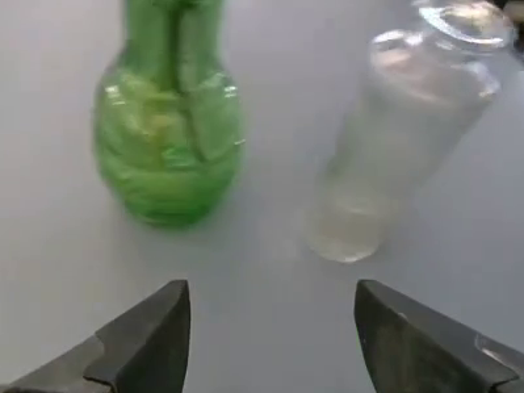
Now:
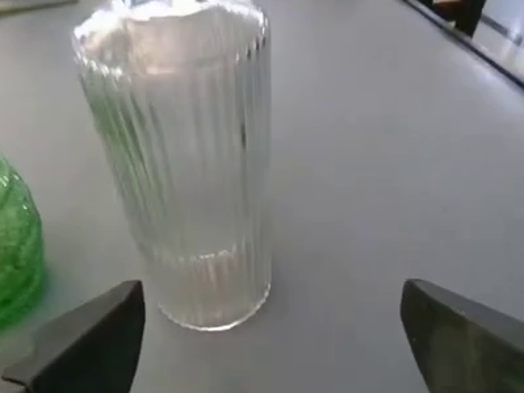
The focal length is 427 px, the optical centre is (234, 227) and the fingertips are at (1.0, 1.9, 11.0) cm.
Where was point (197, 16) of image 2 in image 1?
[451, 71]
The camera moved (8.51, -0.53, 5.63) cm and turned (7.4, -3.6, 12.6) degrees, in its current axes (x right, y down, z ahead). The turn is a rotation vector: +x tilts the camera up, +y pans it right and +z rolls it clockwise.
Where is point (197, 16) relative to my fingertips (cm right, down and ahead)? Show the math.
In image 1: (451, 71)
Lens distortion: small
Corrected for the turn = (451, 71) rotated by (-7.4, 3.6, -12.6) degrees = (442, 82)
Disparity in x = 442 - 197 = 245 px
Pixels from centre = 442 - 234 = 208 px
Depth = (focal length · move right - pixels from centre · move ahead) / disparity = (427 · 8.51 - 208 · 5.63) / 245 = (3633.77 - 1171.04) / 245 = 2462.73 / 245 = 10.1 cm
Right of the camera = (x - centre x) · depth / focal length = (197 - 234) · 10.1 / 427 = -0.9 cm
Down from the camera = (y - centre y) · depth / focal length = (16 - 227) · 10.1 / 427 = -5.0 cm
From the fingertips = (right, down, depth) - fingertips = (-0.9, -5.0, 10.1) - (1.0, 1.9, 11.0) = (-1.9, -6.9, -0.9) cm
Between the fingers? no
